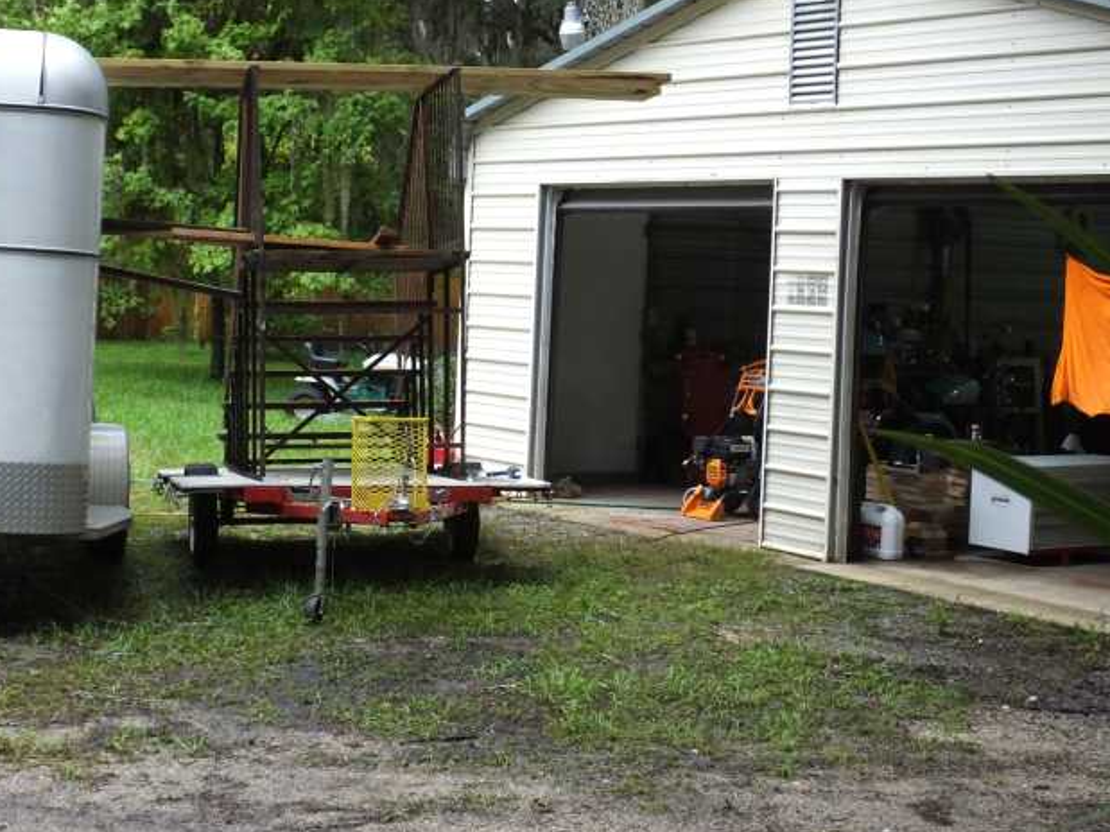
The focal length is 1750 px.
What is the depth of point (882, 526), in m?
11.195
